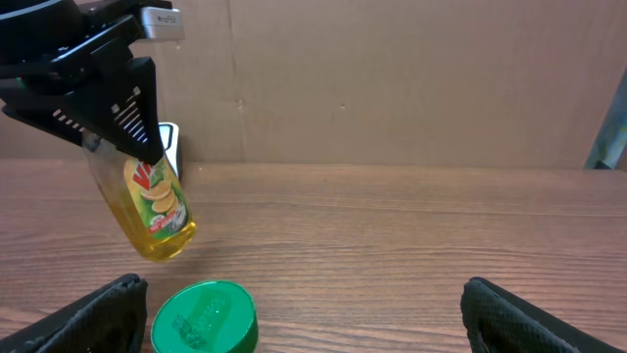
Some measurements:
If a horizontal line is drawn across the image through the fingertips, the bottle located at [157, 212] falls above it.
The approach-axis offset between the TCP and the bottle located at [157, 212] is 6.2 in.
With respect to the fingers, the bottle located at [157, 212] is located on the left.
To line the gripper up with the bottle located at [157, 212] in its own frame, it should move 5.2 in to the left and 2.7 in down.
